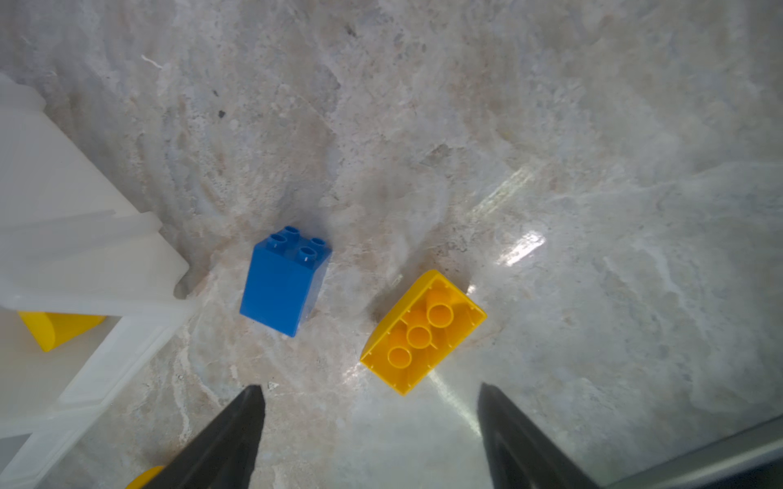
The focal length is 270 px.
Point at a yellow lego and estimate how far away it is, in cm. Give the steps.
Pixel: (433, 318)
Edge pixels: (380, 377), (459, 290)
Size in the image = sqrt((459 - 380)^2 + (377 - 290)^2) = 118 px
True size ≈ 6.4 cm
Distance from the camera = focal length * true size / size in the image = 270 * 6.4 / 118 = 14.6 cm
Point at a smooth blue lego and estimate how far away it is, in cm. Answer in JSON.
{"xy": [289, 260], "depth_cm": 13.2}
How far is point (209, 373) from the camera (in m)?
0.203
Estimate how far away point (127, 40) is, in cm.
14.6
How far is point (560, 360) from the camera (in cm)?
15.7
